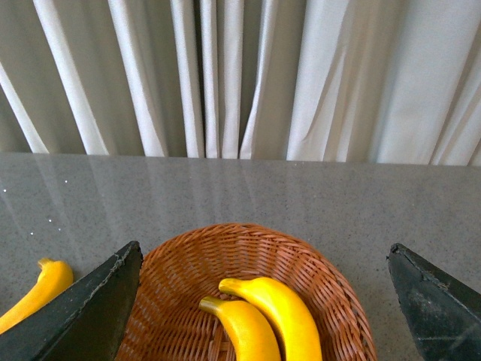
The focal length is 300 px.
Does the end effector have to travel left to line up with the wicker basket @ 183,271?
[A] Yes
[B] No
[A] Yes

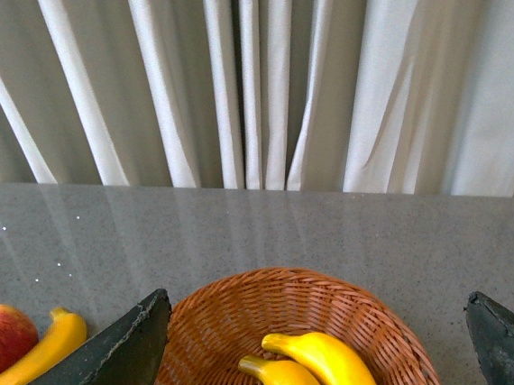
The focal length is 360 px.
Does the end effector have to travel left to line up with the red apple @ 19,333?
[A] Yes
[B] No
[A] Yes

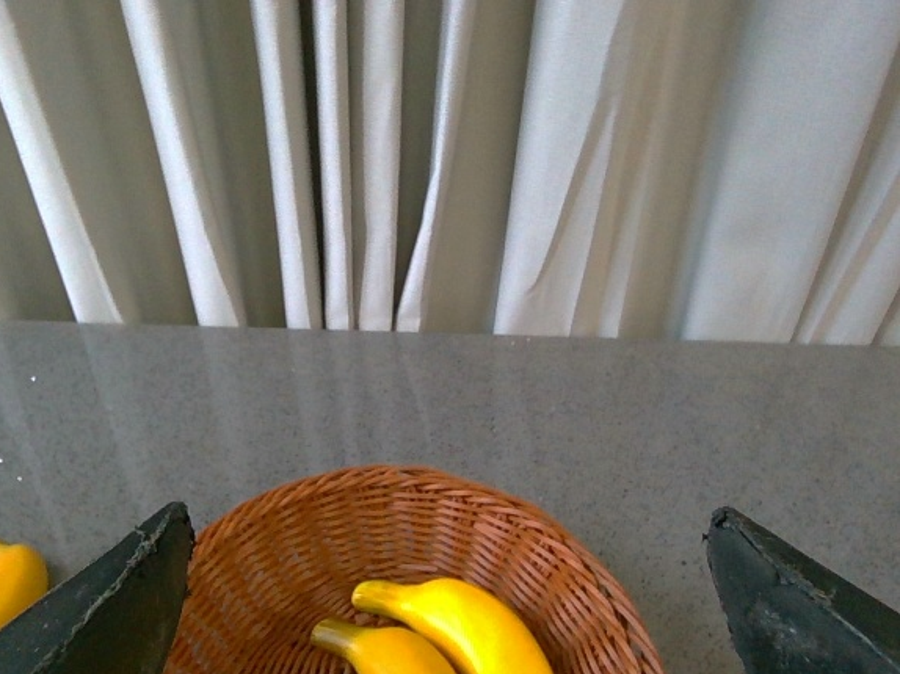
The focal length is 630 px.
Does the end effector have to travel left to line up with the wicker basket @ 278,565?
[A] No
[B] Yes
[B] Yes

